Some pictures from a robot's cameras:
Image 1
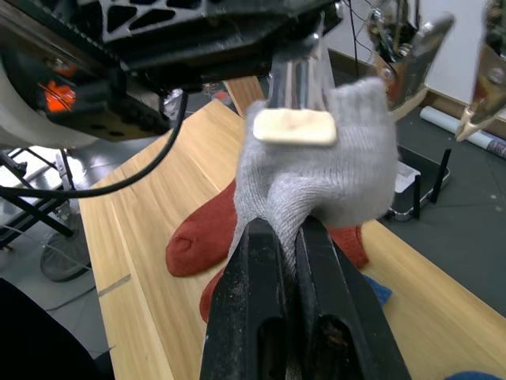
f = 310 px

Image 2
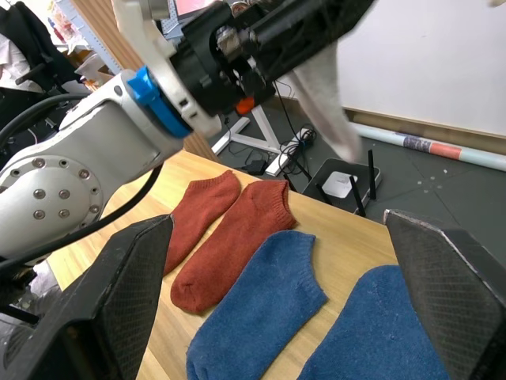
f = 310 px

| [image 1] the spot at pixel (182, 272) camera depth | 34 cm |
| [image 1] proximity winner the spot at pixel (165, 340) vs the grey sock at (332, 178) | the grey sock at (332, 178) |
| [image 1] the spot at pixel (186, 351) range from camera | 29 cm |
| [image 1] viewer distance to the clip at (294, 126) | 9 cm |
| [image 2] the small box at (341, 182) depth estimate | 110 cm |
